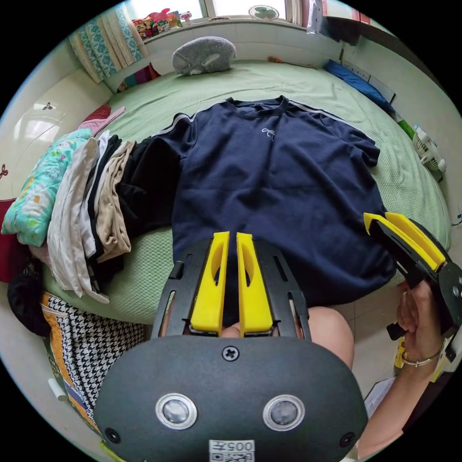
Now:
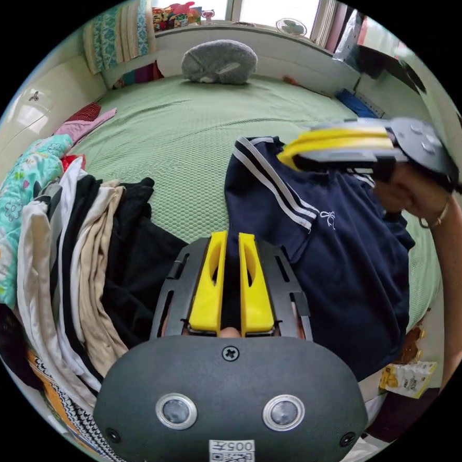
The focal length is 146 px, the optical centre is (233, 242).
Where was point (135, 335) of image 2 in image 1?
[130, 208]
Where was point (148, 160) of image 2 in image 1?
[152, 130]
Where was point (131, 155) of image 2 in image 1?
[141, 131]
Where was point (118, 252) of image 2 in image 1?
[130, 167]
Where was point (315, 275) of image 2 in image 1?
[259, 168]
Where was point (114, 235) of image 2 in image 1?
[129, 160]
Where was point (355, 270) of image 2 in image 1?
[304, 168]
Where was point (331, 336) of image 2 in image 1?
[284, 218]
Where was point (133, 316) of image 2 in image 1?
[132, 195]
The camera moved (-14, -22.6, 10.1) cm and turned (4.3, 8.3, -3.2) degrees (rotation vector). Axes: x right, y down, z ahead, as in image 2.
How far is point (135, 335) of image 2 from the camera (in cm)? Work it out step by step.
Match in image 1: (130, 208)
Lens distortion: too large to triangulate
Depth by eye ≈ 17.1 cm
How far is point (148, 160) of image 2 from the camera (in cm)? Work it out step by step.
Match in image 1: (152, 130)
Lens distortion: too large to triangulate
Depth by eye ≈ 32.8 cm
